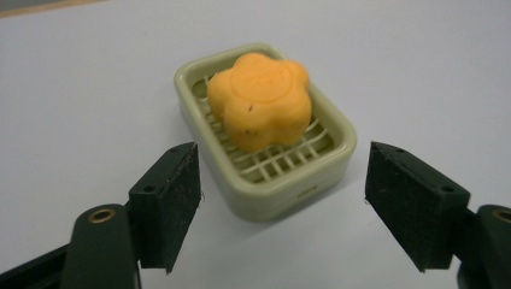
<question>In this photo, which way must the soap dish at [271, 194] travel vertically to reach the orange flower-shaped soap: up or down?
1: down 2: up</question>
<answer>2</answer>
<question>Check this for me: is the orange flower-shaped soap wider than 3 centimeters?
1: No 2: Yes</question>
<answer>2</answer>
